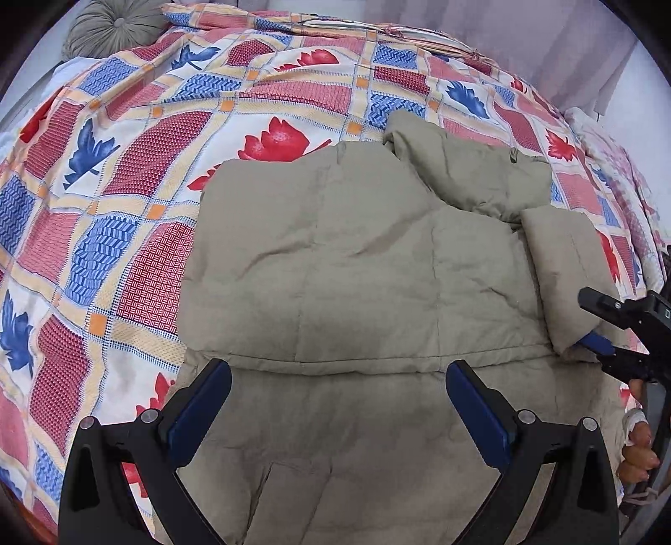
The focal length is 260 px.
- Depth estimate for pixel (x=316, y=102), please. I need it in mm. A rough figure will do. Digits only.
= 281
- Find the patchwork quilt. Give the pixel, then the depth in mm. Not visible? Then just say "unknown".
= (x=125, y=209), 192mm
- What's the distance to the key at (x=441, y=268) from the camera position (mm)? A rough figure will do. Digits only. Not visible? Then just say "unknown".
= unknown
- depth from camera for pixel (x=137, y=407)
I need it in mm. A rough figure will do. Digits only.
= 147
